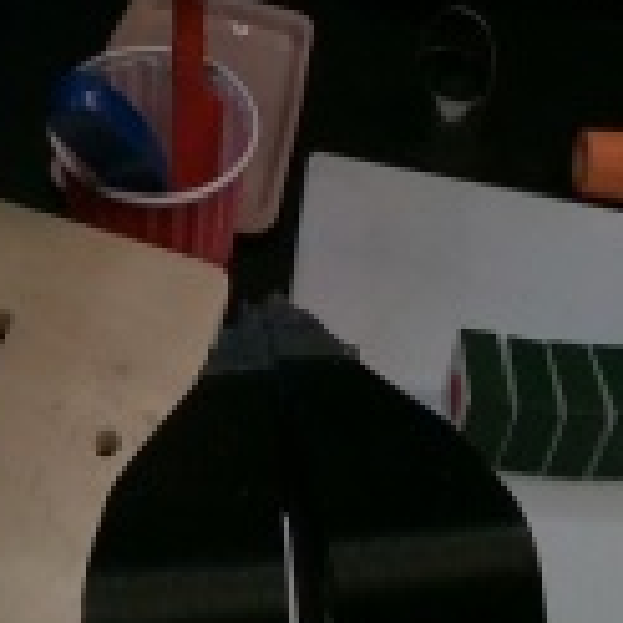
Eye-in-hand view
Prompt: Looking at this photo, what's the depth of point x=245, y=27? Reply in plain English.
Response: It's roughly 562 mm from the lens.

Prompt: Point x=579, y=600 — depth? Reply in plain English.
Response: Depth: 344 mm.

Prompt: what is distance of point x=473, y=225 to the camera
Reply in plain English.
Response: Roughly 470 mm from the viewpoint.

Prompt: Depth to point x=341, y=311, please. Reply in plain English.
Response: The camera is 418 mm from point x=341, y=311.

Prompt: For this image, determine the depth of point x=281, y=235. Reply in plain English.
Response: That's 449 mm.

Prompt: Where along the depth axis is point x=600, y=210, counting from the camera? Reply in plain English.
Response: 492 mm or so.

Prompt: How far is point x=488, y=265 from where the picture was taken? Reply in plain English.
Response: Somewhere near 452 mm.

